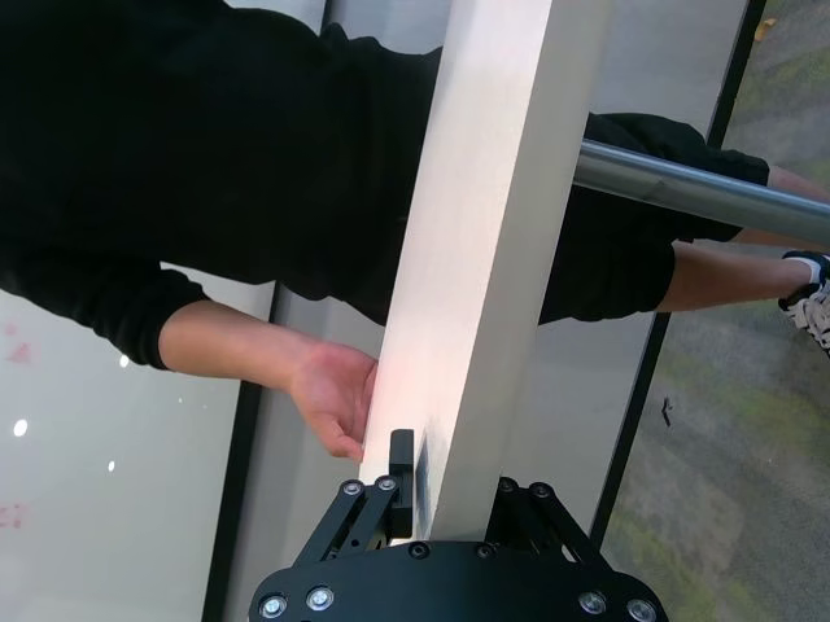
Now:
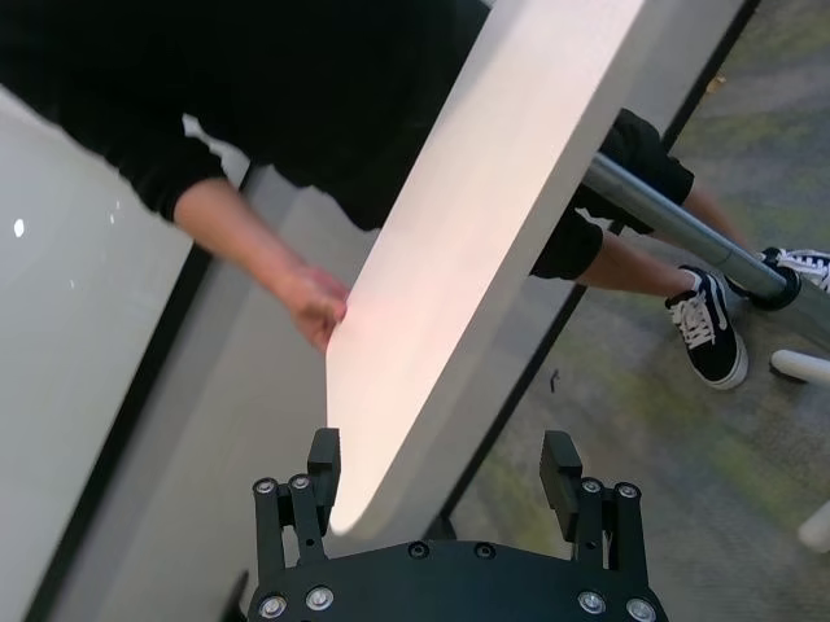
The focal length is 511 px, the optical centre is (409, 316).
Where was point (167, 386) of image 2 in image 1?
[256, 510]
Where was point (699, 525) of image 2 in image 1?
out of view
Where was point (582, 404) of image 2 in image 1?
[710, 437]
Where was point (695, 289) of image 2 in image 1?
[815, 281]
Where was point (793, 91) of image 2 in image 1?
out of view
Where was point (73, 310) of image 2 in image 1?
[150, 456]
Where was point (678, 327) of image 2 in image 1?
[807, 330]
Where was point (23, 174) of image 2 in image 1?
[79, 340]
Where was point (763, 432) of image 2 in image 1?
out of view
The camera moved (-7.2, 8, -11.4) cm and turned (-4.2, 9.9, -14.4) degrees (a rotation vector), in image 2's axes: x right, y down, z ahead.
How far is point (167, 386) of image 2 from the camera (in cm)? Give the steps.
Match in image 1: (256, 510)
Lens distortion: small
With the camera's turn undone = (256, 510) rotated by (4.2, -9.9, 14.4) degrees = (117, 424)
Parallax in x = 117 - 167 = -50 px
Pixels from centre = 117 - 409 = -292 px
Depth = (focal length · move right - pixels from centre · move ahead) / parallax = (511 · (-7.2) - (-292) · (-11.4)) / (-50) = (-3679.2 - 3328.8) / (-50) = -7008 / (-50) = 140.2 cm
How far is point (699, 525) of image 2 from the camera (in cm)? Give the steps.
Match in image 1: out of view, so can't triangulate
Depth ≈ 92.4 cm
